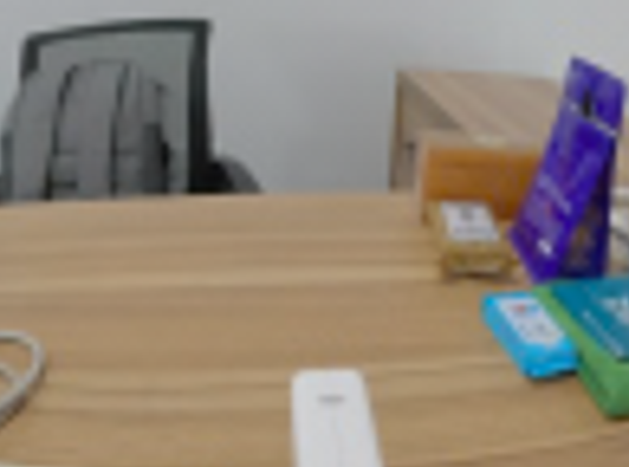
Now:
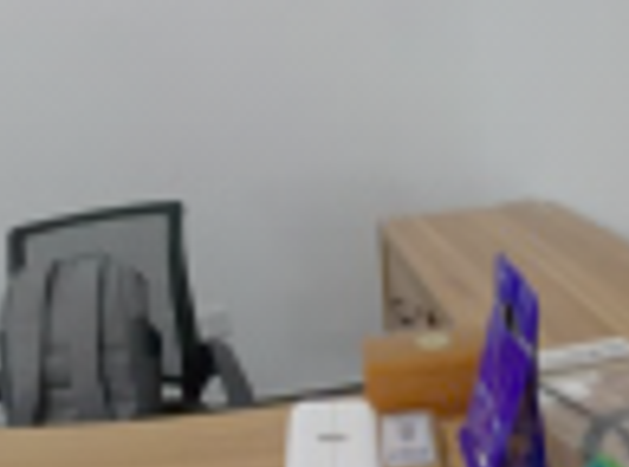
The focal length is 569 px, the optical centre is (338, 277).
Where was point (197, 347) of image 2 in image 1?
[209, 164]
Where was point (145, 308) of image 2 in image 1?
[162, 118]
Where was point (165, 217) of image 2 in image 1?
[191, 33]
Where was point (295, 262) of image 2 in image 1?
[302, 105]
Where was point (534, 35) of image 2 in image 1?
out of view
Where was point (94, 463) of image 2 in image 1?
[128, 230]
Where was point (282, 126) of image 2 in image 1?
out of view
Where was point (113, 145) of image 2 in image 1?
out of view
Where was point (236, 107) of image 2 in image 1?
out of view
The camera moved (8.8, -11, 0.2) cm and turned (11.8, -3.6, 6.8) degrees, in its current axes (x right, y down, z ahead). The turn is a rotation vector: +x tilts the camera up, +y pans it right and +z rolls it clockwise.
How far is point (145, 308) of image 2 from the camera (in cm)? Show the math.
In image 1: (162, 118)
Lens distortion: too large to triangulate
Depth by eye: about 108.8 cm
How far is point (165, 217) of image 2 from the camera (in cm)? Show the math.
In image 1: (191, 33)
Lens distortion: too large to triangulate
Depth by eye: about 113.7 cm
